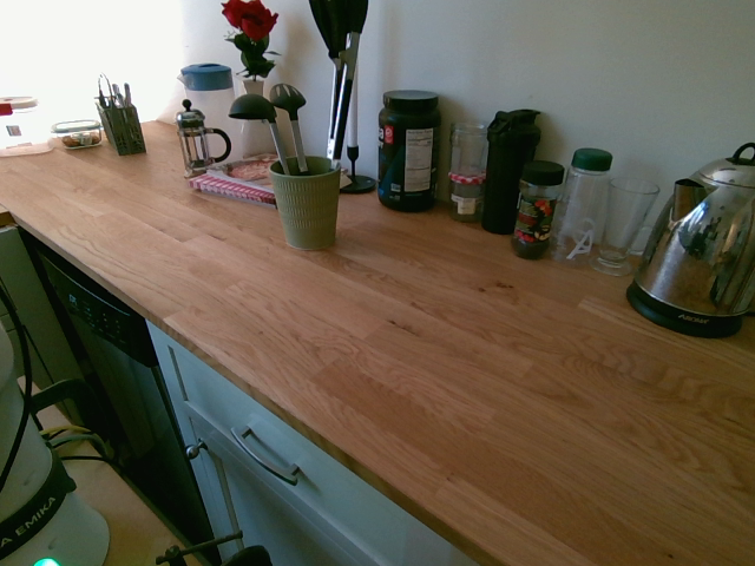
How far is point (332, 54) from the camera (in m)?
0.751
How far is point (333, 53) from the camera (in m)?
0.749
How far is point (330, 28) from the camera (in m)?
0.716
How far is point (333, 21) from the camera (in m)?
0.705
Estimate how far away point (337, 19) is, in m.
0.706
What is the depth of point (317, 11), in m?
0.706
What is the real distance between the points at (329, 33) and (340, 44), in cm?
2.4
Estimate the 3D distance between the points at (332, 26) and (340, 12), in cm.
2.3
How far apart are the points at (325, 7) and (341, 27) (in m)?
0.039
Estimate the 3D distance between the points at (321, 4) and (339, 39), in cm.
5.5
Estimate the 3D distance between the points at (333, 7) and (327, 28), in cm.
3.7
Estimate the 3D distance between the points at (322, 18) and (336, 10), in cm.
2.9
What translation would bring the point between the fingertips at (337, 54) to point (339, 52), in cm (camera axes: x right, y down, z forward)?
0.3, 0.2, -1.1
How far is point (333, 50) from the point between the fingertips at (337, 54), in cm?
1.6
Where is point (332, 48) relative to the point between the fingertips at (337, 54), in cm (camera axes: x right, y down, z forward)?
-0.8, -0.2, -1.5
